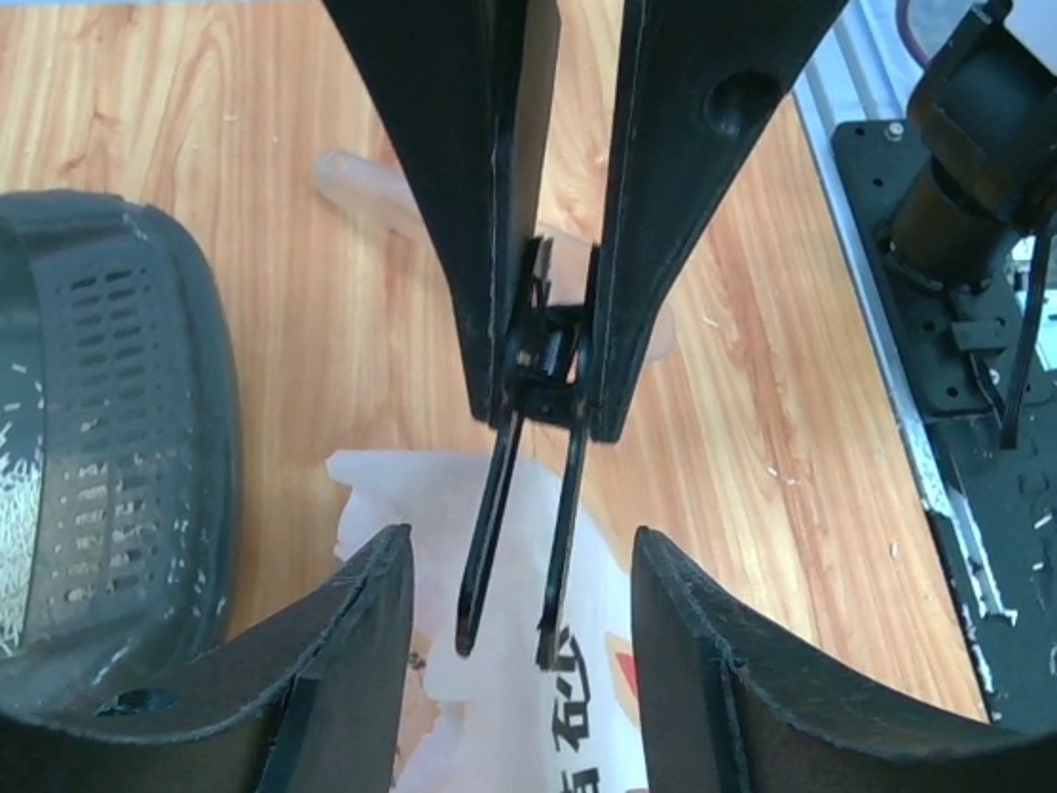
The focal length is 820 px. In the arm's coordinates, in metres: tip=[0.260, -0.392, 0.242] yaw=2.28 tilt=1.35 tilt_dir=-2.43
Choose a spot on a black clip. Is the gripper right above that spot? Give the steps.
Black clip: pixel (551, 329)
Where the gripper would land: (531, 724)
Offset right in the picture ≈ 0.005 m
Offset up in the picture ≈ 0.032 m
Picture right, in the arm's axes = (cos(yaw), sin(yaw)) = (cos(2.28), sin(2.28)) = (-0.651, 0.759)
Picture up, in the arm's axes = (-sin(yaw), cos(yaw)) = (-0.759, -0.651)
Move = offset right × picture right + offset up × picture up = 0.005 × (-0.651, 0.759) + 0.032 × (-0.759, -0.651) = (-0.028, -0.017) m
New position = tip + move = (0.260, -0.392) + (-0.028, -0.017) = (0.232, -0.409) m
Length of the move = √((-0.028)² + (-0.017)²) = 0.033 m
Lined up (within 0.02 m)? 0.033 ≥ 0.02, so no
